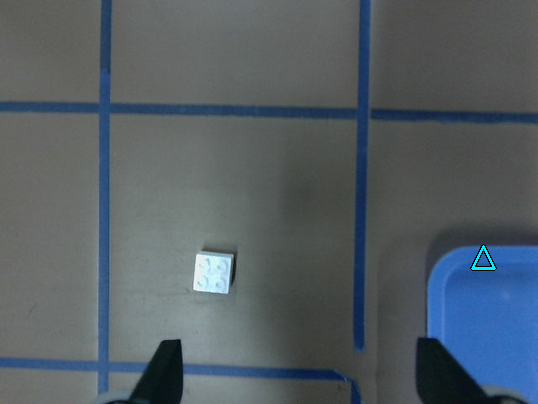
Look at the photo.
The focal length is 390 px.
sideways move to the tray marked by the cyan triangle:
164 mm to the right
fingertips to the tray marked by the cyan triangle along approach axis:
167 mm
